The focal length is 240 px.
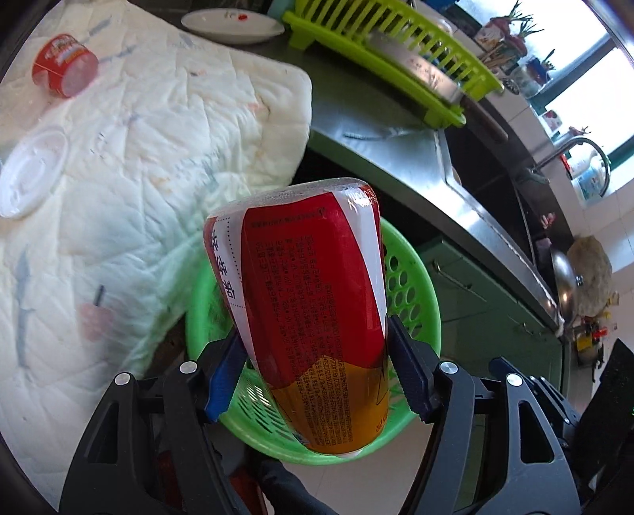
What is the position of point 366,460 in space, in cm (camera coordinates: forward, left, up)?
(76.2, -20.6, -88.0)

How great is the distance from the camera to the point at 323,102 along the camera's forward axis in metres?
0.28

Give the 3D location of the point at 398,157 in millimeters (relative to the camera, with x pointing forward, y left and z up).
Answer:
(298, -107, 132)

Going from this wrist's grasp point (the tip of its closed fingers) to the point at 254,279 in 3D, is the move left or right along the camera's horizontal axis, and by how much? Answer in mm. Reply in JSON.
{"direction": "left", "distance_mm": 22}

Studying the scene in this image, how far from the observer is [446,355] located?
40.26 inches

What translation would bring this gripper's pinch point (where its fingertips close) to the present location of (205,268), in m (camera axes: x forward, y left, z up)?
(0.048, 0.089, 0.025)

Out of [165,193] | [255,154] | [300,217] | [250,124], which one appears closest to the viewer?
[300,217]

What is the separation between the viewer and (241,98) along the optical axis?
0.20 meters

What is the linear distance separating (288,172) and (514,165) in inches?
32.99

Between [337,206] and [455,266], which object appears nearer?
[337,206]

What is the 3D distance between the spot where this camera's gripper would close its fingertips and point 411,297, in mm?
203

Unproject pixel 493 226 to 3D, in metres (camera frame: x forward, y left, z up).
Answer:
(0.368, -0.325, 0.055)

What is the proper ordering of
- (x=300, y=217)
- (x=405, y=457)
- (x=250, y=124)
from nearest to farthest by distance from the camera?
(x=300, y=217) < (x=250, y=124) < (x=405, y=457)

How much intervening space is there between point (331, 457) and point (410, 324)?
18.9 centimetres

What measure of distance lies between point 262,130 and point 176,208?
0.13 m

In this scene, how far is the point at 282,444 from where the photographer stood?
6.20 inches

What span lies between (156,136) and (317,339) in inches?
7.81

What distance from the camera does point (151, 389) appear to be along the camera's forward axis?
6.4 cm

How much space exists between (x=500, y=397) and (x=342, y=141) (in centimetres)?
27.5

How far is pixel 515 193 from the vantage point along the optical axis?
0.57m

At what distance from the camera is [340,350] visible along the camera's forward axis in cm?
8.8

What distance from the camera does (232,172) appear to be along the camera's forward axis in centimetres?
22.5

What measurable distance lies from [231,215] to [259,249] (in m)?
0.01

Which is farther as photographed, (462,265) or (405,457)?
(405,457)

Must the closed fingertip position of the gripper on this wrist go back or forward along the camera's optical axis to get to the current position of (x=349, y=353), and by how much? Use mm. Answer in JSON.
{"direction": "back", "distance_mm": 42}

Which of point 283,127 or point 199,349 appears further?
point 283,127

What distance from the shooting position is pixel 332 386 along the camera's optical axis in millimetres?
91
